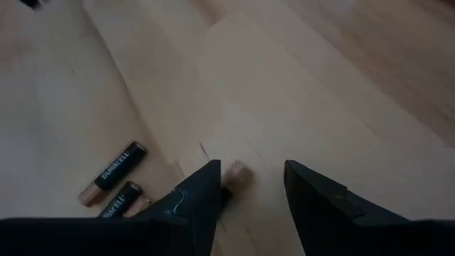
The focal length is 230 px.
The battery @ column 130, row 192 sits 0.07 m from the gripper's fingertips.
